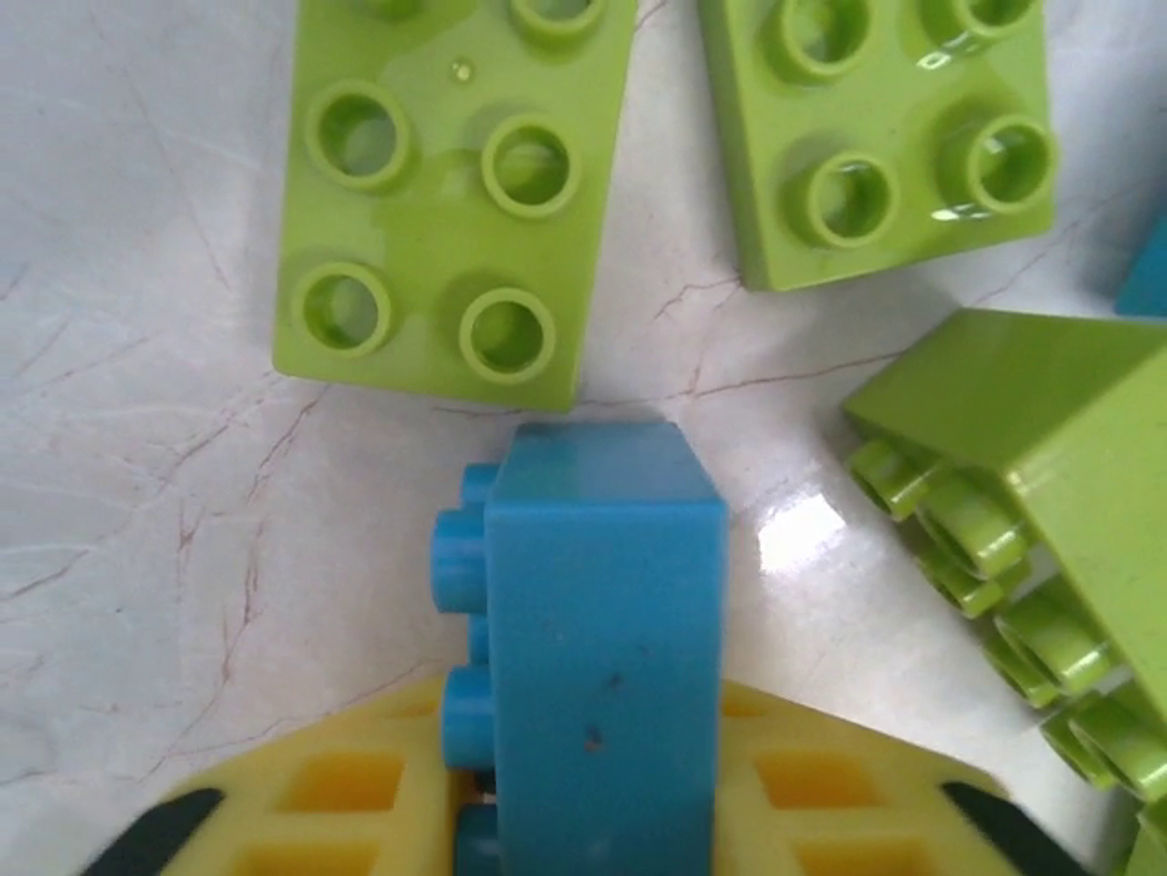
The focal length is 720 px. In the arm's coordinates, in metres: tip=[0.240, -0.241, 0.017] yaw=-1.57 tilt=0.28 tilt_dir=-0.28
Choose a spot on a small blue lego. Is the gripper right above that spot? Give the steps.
Small blue lego: at (593, 657)
Spot straight below the gripper: (579, 711)
Gap right in the picture ≈ -0.001 m
Gap up in the picture ≈ 0.023 m
Picture right, in the arm's axes = (cos(yaw), sin(yaw)) = (cos(-1.57), sin(-1.57)) = (0.001, -1.000)
Picture up, in the arm's axes = (-sin(yaw), cos(yaw)) = (1.000, 0.001)
Move = gap right * picture right + gap up * picture up = -0.001 * (0.001, -1.000) + 0.023 * (1.000, 0.001) = (0.023, 0.001) m
New position = tip + move = (0.240, -0.241) + (0.023, 0.001) = (0.263, -0.240) m
Length of the move = sqrt(0.023^2 + 0.001^2) = 0.023 m
Lined up (within 0.02 m)? 0.023 >= 0.02, so no
